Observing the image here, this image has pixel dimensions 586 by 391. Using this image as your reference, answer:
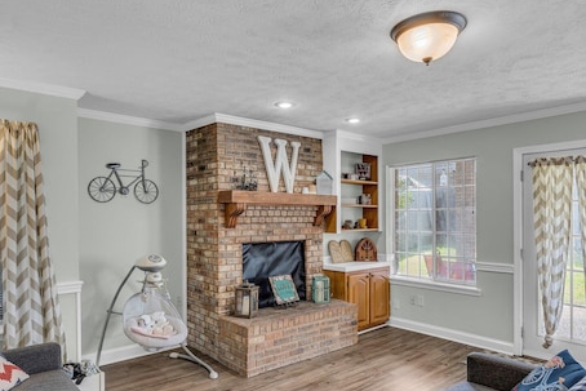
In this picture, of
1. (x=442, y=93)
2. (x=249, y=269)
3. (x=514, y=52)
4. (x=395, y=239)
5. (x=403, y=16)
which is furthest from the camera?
(x=395, y=239)

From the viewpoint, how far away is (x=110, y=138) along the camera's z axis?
4146mm

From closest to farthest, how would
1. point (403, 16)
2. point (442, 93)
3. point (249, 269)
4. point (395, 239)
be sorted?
point (403, 16)
point (442, 93)
point (249, 269)
point (395, 239)

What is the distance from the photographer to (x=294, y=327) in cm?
410

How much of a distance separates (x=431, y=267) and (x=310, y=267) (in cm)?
156

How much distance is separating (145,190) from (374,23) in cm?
308

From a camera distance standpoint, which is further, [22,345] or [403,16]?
[22,345]

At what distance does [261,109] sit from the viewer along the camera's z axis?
398 centimetres

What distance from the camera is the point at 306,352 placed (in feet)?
13.7

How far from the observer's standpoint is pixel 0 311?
3.06 meters

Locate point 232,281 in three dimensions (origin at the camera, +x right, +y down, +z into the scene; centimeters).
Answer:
(-63, 91, 419)

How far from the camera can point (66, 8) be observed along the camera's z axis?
203cm

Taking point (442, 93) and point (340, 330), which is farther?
point (340, 330)

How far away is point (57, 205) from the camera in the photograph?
3258 millimetres

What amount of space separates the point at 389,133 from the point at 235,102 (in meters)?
2.34

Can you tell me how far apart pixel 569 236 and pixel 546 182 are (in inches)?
22.3

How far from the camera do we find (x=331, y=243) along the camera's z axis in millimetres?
5315

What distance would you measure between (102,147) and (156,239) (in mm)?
1119

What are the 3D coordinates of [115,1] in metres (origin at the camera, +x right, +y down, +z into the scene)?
(-0.85, -0.92, 1.98)

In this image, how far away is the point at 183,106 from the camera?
3.85 metres

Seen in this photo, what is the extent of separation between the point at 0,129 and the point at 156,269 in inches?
61.9

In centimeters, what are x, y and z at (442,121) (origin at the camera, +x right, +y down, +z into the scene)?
(167, -82, 470)
